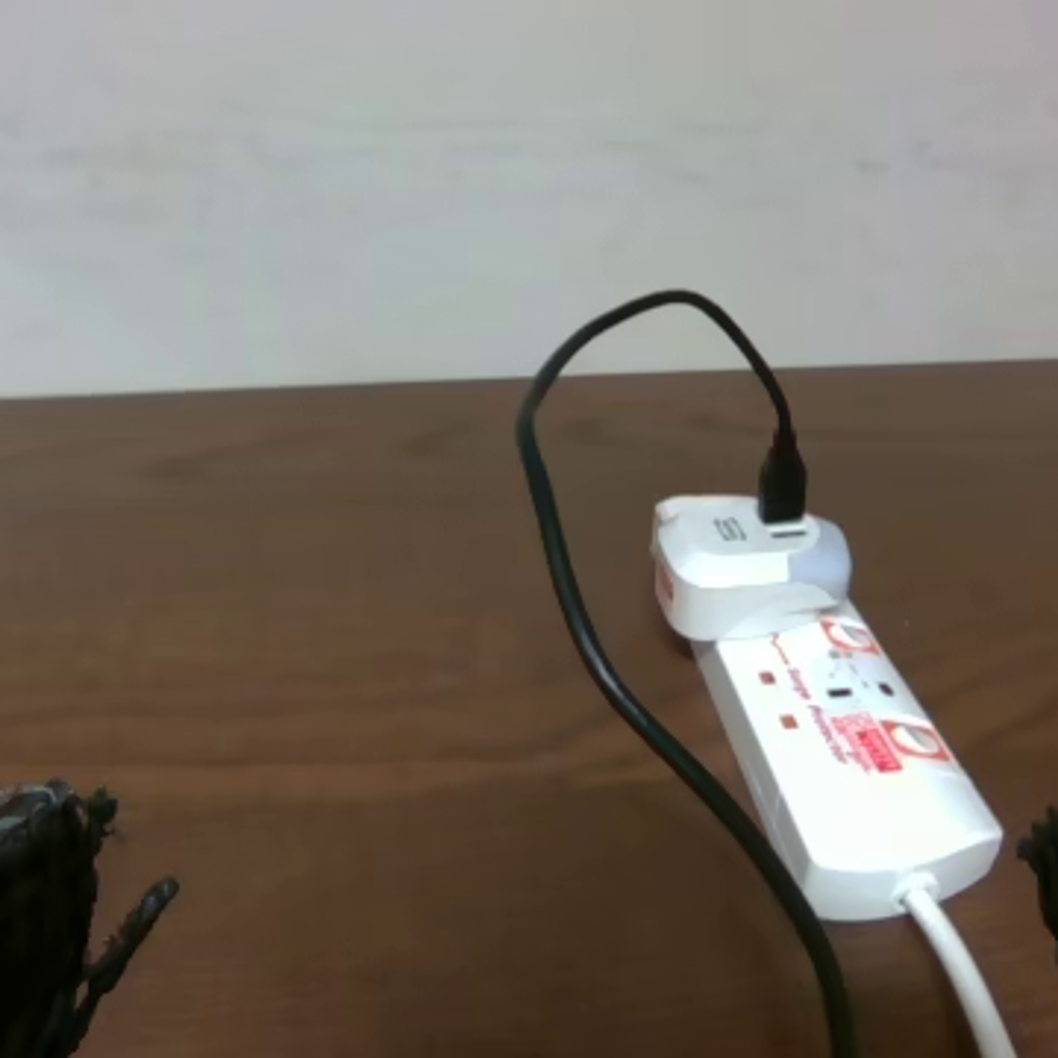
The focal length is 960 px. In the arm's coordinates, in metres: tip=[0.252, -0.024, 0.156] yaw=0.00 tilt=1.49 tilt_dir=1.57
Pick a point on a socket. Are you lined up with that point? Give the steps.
Socket: at (841, 733)
Where the gripper would land, going straight down: below the image
Offset right in the image ≈ 0.093 m
Offset up in the image ≈ 0.174 m
Image right, in the arm's axes = (cos(yaw), sin(yaw)) = (cos(0.00), sin(0.00)) = (1.000, 0.000)
Image up, in the arm's axes = (-sin(yaw), cos(yaw)) = (0.000, 1.000)
Move = offset right × image right + offset up × image up = 0.093 × (1.000, 0.000) + 0.174 × (0.000, 1.000) = (0.093, 0.174) m
Goal = tip + move = (0.252, -0.024) + (0.093, 0.174) = (0.345, 0.150) m
Distance to move = √(0.093² + 0.174²) = 0.197 m
Lined up (within 0.02 m)? 0.197 ≥ 0.02, so no
